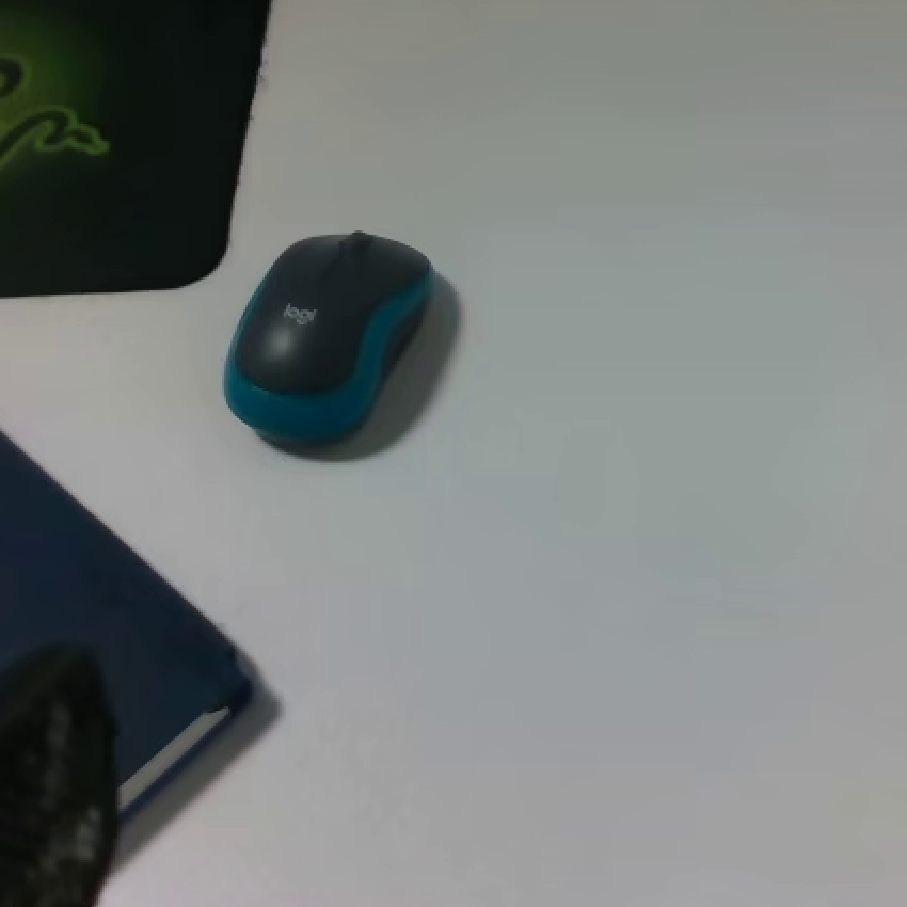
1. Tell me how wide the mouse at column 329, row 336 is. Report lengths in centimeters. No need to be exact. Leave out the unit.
5
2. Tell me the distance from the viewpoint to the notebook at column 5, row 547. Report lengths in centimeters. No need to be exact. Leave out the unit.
42
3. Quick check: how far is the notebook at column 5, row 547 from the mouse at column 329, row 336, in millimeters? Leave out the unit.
124
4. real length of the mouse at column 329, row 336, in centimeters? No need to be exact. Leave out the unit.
8
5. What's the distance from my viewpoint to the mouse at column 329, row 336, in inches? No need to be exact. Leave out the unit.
17
